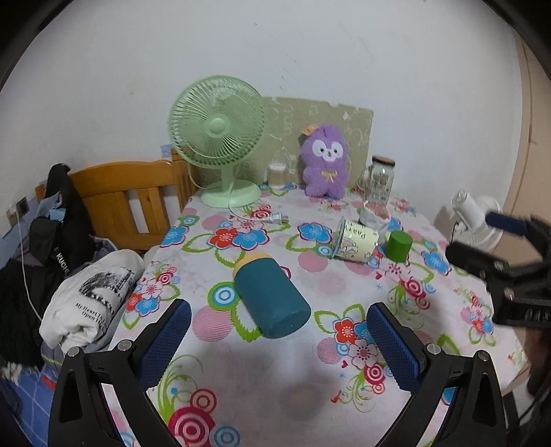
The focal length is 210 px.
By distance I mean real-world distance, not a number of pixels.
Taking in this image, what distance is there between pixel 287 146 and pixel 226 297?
0.500m

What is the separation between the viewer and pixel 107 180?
564 millimetres

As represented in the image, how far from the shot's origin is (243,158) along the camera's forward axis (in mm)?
463

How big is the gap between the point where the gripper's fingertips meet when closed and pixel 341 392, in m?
0.161

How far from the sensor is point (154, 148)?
566 millimetres

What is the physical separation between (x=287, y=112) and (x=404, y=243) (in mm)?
484

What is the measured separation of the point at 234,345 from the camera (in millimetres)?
233

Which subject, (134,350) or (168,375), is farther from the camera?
(168,375)

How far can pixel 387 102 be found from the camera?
1.707 feet

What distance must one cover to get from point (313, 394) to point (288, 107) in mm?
667

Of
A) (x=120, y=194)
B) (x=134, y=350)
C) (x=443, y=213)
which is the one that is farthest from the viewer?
(x=443, y=213)

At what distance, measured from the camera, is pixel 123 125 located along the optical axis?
0.497 m

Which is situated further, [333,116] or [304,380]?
[333,116]

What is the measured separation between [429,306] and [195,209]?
0.557 m

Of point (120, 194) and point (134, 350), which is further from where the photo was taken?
point (120, 194)

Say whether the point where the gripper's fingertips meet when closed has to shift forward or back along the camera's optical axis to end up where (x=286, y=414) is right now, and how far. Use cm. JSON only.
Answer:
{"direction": "forward", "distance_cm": 3.3}

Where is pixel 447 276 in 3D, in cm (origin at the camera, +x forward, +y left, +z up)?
(33.1, -35.5, -7.6)

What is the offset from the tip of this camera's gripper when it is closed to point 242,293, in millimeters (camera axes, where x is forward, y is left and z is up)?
(132, 44, -33)

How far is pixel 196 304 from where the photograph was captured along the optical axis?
0.281m

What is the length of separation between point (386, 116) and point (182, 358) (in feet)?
2.665

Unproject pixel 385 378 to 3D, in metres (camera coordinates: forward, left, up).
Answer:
(0.191, -0.130, -0.166)

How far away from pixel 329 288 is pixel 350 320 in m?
0.066

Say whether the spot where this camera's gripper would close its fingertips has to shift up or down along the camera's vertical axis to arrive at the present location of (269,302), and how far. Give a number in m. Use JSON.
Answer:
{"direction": "down", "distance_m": 0.035}

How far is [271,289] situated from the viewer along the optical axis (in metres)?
0.246

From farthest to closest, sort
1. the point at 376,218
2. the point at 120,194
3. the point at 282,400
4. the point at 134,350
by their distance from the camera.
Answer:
the point at 120,194 → the point at 376,218 → the point at 282,400 → the point at 134,350

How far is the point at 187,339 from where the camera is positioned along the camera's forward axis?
0.761 ft

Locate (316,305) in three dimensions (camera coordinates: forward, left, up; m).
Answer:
(0.289, -0.056, -0.094)
